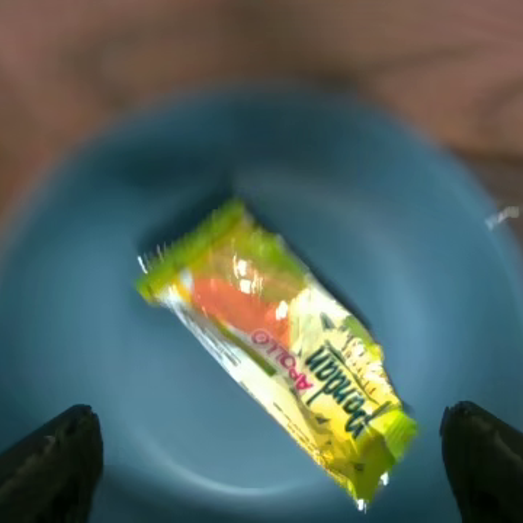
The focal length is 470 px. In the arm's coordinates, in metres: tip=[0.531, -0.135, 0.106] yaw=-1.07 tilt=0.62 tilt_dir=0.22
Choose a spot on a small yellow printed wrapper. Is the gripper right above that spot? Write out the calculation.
Small yellow printed wrapper: at (298, 350)
Where the gripper would land: (215, 376)
Error right in the picture ~ 0.030 m
Error up in the picture ~ 0.012 m
Picture right, in the arm's axes = (cos(yaw), sin(yaw)) = (cos(-1.07), sin(-1.07)) = (0.480, -0.877)
Picture up, in the arm's axes = (-sin(yaw), cos(yaw)) = (0.877, 0.480)
Move = error right * picture right + error up * picture up = 0.030 * (0.480, -0.877) + 0.012 * (0.877, 0.480) = (0.025, -0.021) m
Goal = tip + move = (0.531, -0.135) + (0.025, -0.021) = (0.556, -0.156) m
Distance to move = sqrt(0.025**2 + (-0.021)**2) = 0.033 m
Lined up (within 0.02 m)? 0.033 >= 0.02, so no
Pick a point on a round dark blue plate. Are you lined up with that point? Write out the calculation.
Round dark blue plate: at (375, 205)
Where the gripper would land: (215, 376)
Error right in the picture ~ 0.065 m
Error up in the picture ~ 0.073 m
Picture right, in the arm's axes = (cos(yaw), sin(yaw)) = (cos(-1.07), sin(-1.07)) = (0.480, -0.877)
Picture up, in the arm's axes = (-sin(yaw), cos(yaw)) = (0.877, 0.480)
Move = error right * picture right + error up * picture up = 0.065 * (0.480, -0.877) + 0.073 * (0.877, 0.480) = (0.095, -0.022) m
Goal = tip + move = (0.531, -0.135) + (0.095, -0.022) = (0.626, -0.157) m
Distance to move = sqrt(0.095**2 + (-0.022)**2) = 0.098 m
Lined up (within 0.02 m)? 0.098 >= 0.02, so no
